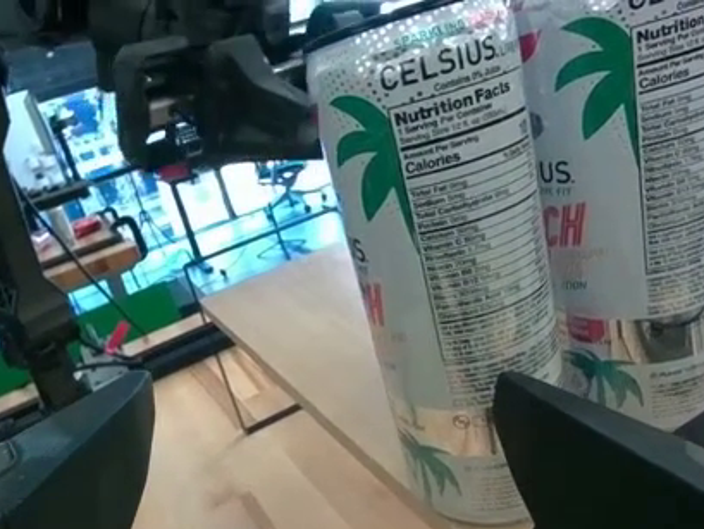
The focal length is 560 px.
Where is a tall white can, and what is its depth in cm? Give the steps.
Location: (462, 259)
Endpoints: (359, 282), (545, 249)
Span in pixels = √((545 - 359)² + (282 - 249)²) = 189 px
Physical span ≈ 5.1 cm
Depth = focal length · physical span / span in pixels = 560 · 5.1 / 189 = 15.1 cm
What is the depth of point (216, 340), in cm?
76.1
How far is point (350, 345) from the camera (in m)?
0.336
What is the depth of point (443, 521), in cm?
19.2
